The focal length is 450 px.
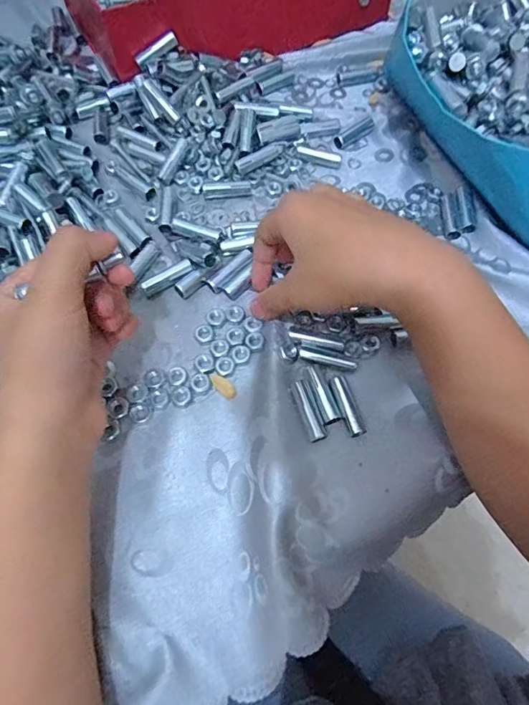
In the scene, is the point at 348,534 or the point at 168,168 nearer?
the point at 348,534

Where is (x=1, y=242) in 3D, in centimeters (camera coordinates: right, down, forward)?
(-18.4, -7.7, 31.5)

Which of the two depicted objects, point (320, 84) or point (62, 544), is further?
point (320, 84)

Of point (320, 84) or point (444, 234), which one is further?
point (320, 84)

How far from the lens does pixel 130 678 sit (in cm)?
22.6

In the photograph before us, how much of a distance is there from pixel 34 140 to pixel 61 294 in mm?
241

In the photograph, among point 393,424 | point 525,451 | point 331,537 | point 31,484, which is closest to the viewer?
point 31,484

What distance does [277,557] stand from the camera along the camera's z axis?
0.244 m

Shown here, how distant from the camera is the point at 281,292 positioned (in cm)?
27.2

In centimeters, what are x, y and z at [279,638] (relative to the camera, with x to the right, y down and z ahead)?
(0.8, 14.7, 23.1)

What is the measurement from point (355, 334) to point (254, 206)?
0.447 ft

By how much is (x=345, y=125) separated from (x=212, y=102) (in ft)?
0.394

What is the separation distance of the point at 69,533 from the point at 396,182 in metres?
0.350

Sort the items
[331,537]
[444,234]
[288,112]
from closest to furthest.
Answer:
1. [331,537]
2. [444,234]
3. [288,112]

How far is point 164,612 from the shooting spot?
0.237 m

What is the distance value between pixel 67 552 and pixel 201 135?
32.6 centimetres

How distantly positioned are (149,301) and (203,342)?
0.055m

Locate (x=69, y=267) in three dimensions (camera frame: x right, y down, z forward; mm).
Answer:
(-87, -38, 201)

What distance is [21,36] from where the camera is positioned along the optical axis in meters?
0.440

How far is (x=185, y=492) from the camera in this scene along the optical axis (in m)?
0.266

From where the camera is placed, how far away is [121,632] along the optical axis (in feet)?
0.758

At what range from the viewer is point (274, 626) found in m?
0.234

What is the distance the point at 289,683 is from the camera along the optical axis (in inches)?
16.61
